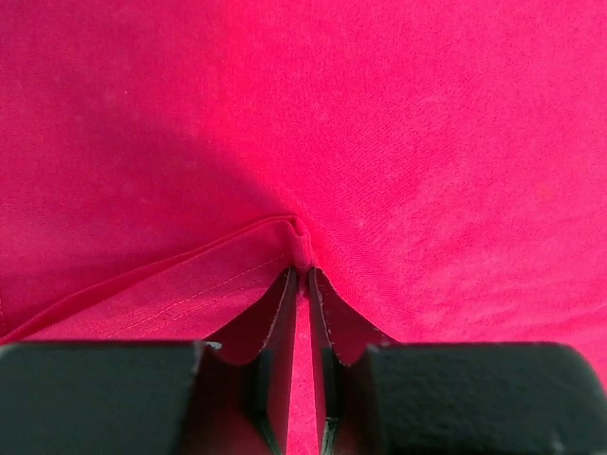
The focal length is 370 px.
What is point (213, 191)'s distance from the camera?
0.137m

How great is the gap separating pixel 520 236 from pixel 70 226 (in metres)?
0.194

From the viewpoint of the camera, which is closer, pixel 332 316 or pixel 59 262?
pixel 332 316

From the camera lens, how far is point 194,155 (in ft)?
0.433

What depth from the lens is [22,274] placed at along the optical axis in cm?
12.8

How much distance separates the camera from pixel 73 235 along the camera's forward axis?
0.423 ft

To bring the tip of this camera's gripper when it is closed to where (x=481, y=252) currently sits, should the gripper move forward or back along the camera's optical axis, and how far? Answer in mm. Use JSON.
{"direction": "forward", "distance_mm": 29}

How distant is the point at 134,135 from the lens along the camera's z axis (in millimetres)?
125

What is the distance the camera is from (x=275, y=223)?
146 mm

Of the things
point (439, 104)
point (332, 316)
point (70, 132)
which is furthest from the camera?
point (439, 104)

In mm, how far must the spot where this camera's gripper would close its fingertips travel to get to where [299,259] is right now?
7

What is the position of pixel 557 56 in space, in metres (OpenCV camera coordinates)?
(0.108, -0.076, 0.158)

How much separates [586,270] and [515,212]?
0.211ft

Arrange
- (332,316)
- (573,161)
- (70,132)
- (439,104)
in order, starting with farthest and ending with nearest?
1. (573,161)
2. (439,104)
3. (70,132)
4. (332,316)

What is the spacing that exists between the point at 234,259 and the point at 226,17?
0.280ft

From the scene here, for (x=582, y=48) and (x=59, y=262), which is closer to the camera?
(x=59, y=262)

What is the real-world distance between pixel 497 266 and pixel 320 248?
93 mm

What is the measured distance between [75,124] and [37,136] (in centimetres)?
1.2

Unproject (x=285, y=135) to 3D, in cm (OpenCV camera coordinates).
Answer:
(-0.8, -3.7, 13.9)

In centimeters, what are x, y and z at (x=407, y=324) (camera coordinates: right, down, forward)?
(4.9, 4.4, 18.0)

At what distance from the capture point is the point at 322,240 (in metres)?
0.155

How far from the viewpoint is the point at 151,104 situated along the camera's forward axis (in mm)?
124

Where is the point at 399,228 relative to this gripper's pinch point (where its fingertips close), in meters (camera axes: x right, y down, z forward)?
(0.043, -0.019, 0.014)

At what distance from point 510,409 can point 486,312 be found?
0.585ft

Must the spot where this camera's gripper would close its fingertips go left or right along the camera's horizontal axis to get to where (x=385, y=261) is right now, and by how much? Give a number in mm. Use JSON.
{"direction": "right", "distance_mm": 37}

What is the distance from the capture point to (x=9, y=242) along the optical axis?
0.125 meters

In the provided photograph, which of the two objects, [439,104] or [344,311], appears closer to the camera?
[344,311]
